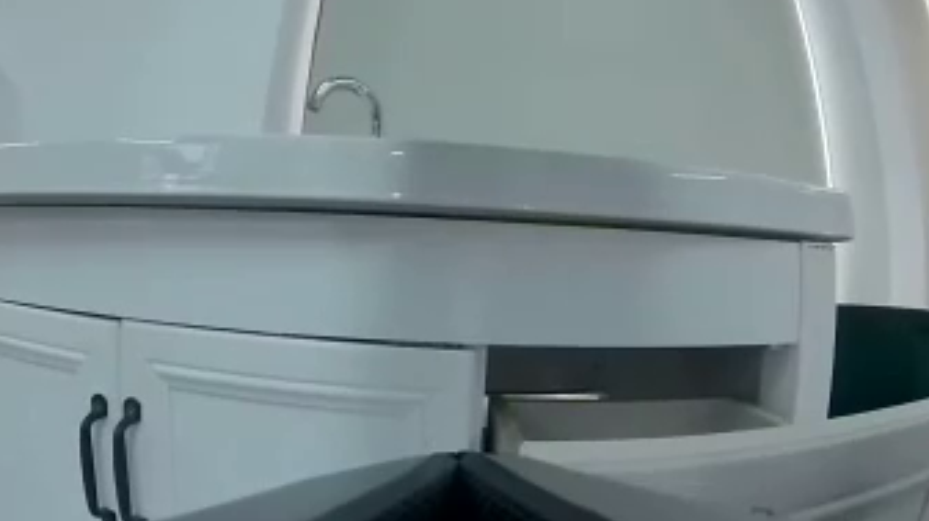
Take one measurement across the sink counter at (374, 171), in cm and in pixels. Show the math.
Actual span: about 5.2 cm
Edges: (373, 212), (376, 138)
Apparent span = sqrt((376 - 373)^2 + (212 - 138)^2) = 74 px
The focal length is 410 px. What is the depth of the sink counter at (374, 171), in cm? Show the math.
Distance = focal length * actual span / apparent span = 410 * 5.2 / 74 = 28.8 cm
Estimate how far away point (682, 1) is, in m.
1.015
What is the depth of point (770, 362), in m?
0.328
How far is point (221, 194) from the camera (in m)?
0.271
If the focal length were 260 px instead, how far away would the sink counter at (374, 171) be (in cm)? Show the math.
Distance = focal length * actual span / apparent span = 260 * 5.2 / 74 = 18.3 cm
